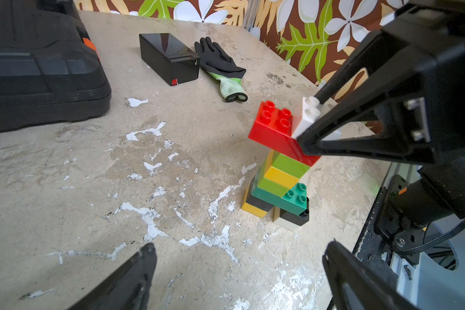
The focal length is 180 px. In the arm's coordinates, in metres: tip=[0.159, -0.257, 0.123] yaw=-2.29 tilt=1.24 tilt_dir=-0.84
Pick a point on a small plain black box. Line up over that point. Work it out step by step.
Small plain black box: at (172, 60)
Where the gripper would land: (207, 287)
Gap right in the picture ≈ -0.114 m
Gap up in the picture ≈ 0.305 m
Picture right, in the arm's axes = (cos(yaw), sin(yaw)) = (cos(-2.29), sin(-2.29)) = (-0.659, -0.752)
Picture up, in the arm's axes = (-sin(yaw), cos(yaw)) = (0.752, -0.659)
Move = gap right * picture right + gap up * picture up = -0.114 * (-0.659, -0.752) + 0.305 * (0.752, -0.659) = (0.304, -0.115) m
Target = tip + move = (0.159, -0.257) + (0.304, -0.115) = (0.463, -0.372) m
Length of the move = sqrt(0.304^2 + (-0.115)^2) = 0.325 m
Lined up before the move (within 0.02 m)? 0.325 >= 0.02, so no
